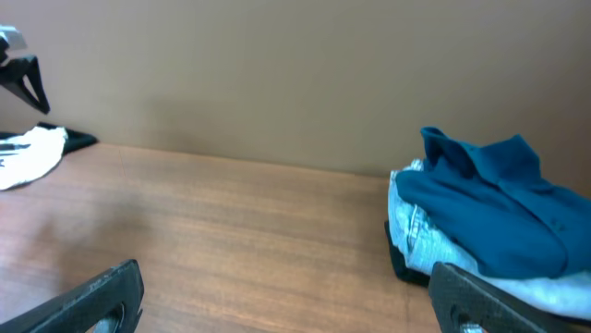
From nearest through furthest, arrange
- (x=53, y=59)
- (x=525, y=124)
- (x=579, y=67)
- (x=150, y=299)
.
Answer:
(x=150, y=299) → (x=579, y=67) → (x=525, y=124) → (x=53, y=59)

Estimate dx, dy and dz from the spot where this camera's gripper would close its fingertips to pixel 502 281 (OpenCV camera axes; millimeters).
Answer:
(221, 87, 217)

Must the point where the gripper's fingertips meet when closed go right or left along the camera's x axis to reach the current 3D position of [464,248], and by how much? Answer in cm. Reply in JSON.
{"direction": "right", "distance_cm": 18.7}

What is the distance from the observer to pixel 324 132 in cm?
60.3

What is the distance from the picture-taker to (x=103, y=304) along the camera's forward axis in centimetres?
7.5

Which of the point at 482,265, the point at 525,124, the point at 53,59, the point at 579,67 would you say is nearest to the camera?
the point at 482,265

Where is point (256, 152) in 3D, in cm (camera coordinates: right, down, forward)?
(-8.0, -3.0, 66.1)

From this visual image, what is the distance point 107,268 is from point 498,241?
0.458 m

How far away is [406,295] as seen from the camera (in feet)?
1.165

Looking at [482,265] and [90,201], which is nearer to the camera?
[482,265]

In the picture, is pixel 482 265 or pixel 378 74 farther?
pixel 378 74

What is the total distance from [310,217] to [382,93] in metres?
0.257

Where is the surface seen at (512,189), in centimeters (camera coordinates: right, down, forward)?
(26.8, 2.9, 36.2)

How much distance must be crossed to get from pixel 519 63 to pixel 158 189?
64.7cm

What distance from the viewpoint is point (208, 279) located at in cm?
36.9

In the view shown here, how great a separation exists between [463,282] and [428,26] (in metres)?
0.495

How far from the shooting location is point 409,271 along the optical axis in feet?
1.196

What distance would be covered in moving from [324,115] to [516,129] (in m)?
0.338

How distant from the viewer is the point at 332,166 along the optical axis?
636mm

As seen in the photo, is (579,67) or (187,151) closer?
(579,67)

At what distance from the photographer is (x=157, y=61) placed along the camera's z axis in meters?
0.607

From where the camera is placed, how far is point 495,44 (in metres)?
0.463

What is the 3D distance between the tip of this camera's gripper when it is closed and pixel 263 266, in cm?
31.3

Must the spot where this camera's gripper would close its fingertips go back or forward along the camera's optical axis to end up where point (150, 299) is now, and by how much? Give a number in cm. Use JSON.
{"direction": "forward", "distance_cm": 24.5}

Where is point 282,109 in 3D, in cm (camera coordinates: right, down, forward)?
(-2.1, -11.1, 59.7)

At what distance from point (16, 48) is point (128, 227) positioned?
305 millimetres

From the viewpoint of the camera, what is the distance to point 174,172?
2.022 ft
